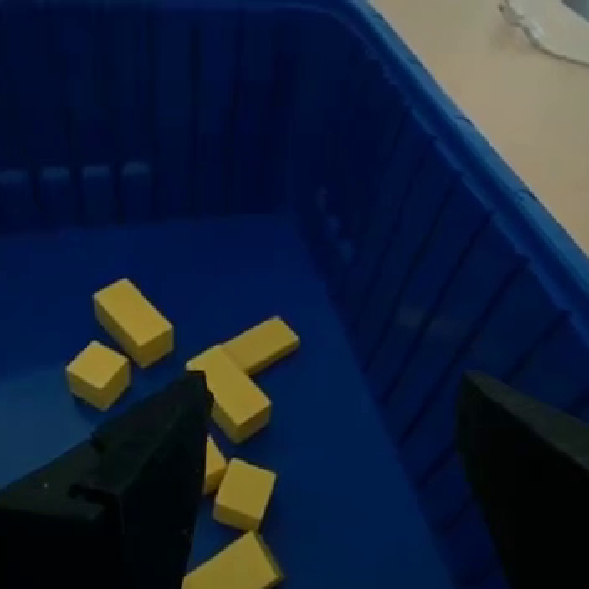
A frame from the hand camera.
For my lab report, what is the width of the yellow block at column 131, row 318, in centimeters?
3.5 cm

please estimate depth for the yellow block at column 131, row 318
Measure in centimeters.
39.7 cm

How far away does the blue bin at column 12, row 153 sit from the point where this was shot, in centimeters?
41.8 cm

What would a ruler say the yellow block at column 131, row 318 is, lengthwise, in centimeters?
6.8 cm

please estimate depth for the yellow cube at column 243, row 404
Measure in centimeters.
36.4 cm

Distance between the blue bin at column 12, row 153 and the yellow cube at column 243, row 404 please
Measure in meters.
0.264 m

